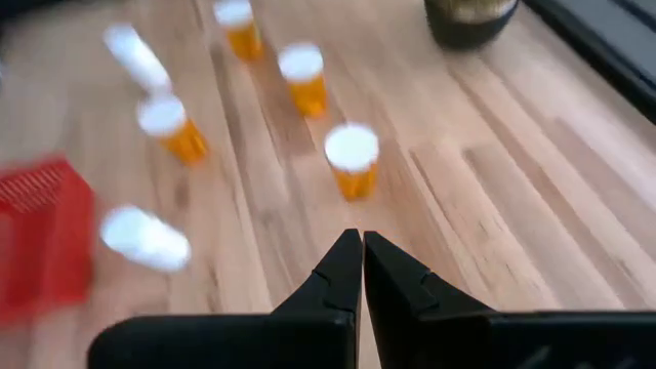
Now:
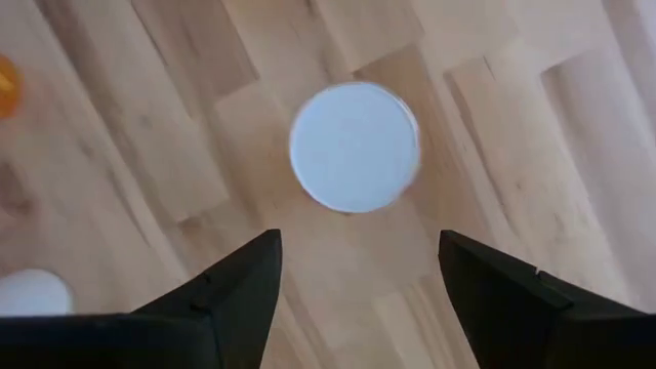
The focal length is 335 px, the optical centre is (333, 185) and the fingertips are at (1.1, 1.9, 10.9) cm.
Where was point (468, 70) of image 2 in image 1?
[422, 148]
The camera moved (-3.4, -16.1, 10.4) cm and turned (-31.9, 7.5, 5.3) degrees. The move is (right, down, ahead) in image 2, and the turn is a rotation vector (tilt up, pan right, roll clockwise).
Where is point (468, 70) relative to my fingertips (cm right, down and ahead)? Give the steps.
In image 1: (422, 148)
Lens distortion: small
With the camera's turn undone = (422, 148) rotated by (31.9, -7.5, -5.3) degrees = (378, -83)
Shift in y = -83 - 70 = -153 px
Pixels from centre = -83 - 185 = -268 px
Depth = (focal length × move down - pixels from centre × move ahead) / shift = (335 × (-16.1) - (-268) × 10.4) / (-153) = (-5393.5 - (-2787.2)) / (-153) = -2606.3 / (-153) = 17.0 cm
Right of the camera = (x - centre x) × depth / focal length = (468 - 333) × 17.0 / 335 = 6.9 cm
Down from the camera = (y - centre y) × depth / focal length = (70 - 185) × 17.0 / 335 = -5.8 cm
Offset = (right, down, depth) - fingertips = (6.9, -5.8, 17.0) - (1.1, 1.9, 10.9) = (5.8, -7.7, 6.1) cm
Between the fingers? no
